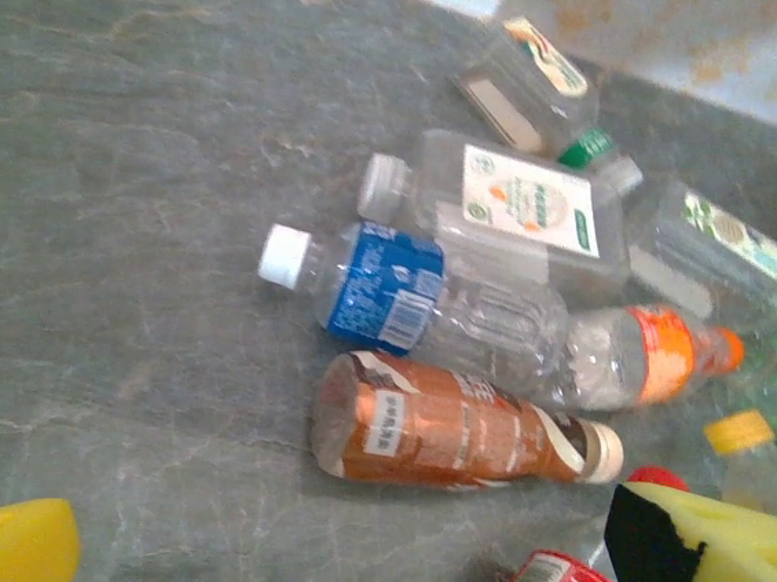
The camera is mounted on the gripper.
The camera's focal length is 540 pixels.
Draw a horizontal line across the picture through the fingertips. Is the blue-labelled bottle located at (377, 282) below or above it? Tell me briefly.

In the picture, the blue-labelled bottle located at (377, 282) is above the fingertips.

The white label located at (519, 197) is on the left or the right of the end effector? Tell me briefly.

From what I can see, right.

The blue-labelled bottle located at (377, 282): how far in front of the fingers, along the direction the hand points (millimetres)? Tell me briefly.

Around 173 mm forward.

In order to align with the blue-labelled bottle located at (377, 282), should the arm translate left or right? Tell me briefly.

The blue-labelled bottle located at (377, 282)? right.

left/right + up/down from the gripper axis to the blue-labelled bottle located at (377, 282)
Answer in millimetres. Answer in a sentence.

Go 18 mm right and 29 mm down.

